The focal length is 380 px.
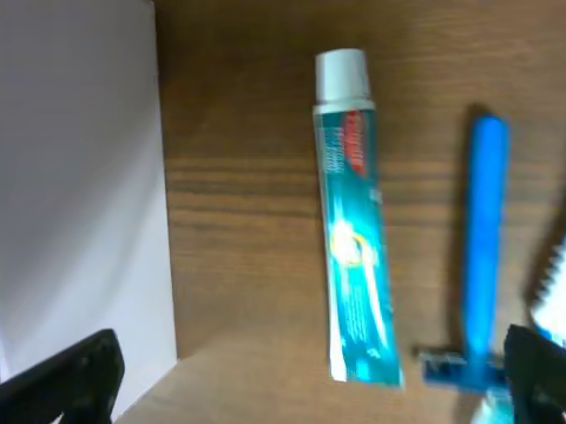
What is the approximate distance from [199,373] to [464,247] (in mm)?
159

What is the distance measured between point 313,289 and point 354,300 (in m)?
0.03

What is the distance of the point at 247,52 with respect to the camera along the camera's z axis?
17.7 centimetres

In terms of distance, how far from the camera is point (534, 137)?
144 millimetres

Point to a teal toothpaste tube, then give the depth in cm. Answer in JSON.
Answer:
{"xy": [353, 249], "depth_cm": 15.8}

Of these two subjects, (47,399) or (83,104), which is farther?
(83,104)

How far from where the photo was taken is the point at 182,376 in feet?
0.74

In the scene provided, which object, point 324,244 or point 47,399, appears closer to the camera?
point 47,399

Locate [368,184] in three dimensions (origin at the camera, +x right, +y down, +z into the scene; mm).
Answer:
(34, -11, 151)

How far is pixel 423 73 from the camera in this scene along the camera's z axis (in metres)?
0.15

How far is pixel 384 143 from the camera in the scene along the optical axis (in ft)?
0.54

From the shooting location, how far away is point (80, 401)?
8.3 cm

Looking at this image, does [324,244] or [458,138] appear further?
[324,244]

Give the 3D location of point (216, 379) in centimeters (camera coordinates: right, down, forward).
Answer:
(-3.7, 9.5, 21.8)

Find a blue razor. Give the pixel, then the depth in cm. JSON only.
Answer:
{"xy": [482, 249], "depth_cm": 14.7}

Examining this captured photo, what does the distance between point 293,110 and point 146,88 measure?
2.84 inches

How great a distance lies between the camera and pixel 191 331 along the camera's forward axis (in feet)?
0.71

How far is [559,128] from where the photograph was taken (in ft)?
0.46

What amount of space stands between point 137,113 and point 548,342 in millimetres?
177
